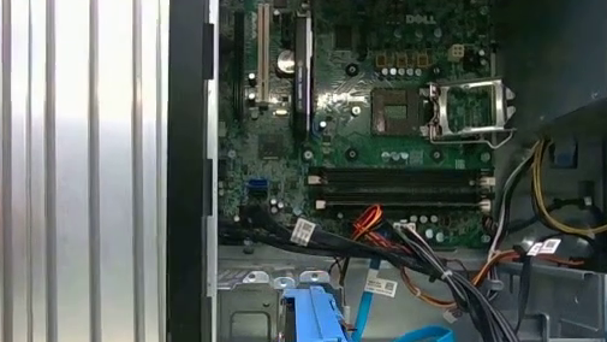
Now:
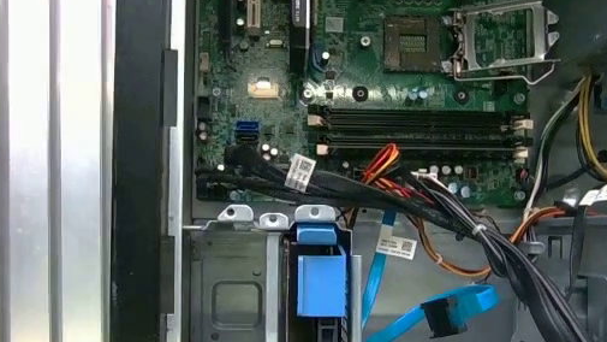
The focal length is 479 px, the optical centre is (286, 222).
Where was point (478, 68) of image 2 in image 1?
[451, 132]
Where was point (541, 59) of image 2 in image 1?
[501, 128]
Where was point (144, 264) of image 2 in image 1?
[190, 319]
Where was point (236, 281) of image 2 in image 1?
[249, 311]
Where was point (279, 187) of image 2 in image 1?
[286, 241]
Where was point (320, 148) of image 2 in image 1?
[318, 203]
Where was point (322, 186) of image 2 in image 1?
[320, 242]
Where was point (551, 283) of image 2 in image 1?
[503, 319]
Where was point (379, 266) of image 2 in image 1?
[366, 302]
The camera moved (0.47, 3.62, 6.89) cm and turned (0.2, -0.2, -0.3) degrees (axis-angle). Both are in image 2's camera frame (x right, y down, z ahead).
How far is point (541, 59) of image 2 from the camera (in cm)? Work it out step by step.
Match in image 1: (501, 128)
Lens distortion: small
Corrected for the turn = (501, 128) rotated by (-0.2, 0.2, 0.3) degrees = (503, 131)
Parallax in y = 131 − 59 = 72 px
Pixels from centre = 131 − 222 = -91 px
Depth = (focal length × move down − pixels from centre × move ahead) ÷ parallax = (479 × 3.62 − (-91) × 6.89) ÷ 72 = (1733.98 − (-626.99)) ÷ 72 = 2360.97 ÷ 72 = 32.8 cm
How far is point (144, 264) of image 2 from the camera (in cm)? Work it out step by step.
Match in image 1: (190, 319)
Lens distortion: small
Corrected for the turn = (190, 319) rotated by (-0.2, 0.2, 0.3) degrees = (191, 320)
Parallax in y = 320 − 264 = 56 px
Pixels from centre = 320 − 222 = 98 px
Depth = (focal length × move down − pixels from centre × move ahead) ÷ parallax = (479 × 3.62 − 98 × 6.89) ÷ 56 = (1733.98 − 675.22) ÷ 56 = 1058.76 ÷ 56 = 18.9 cm
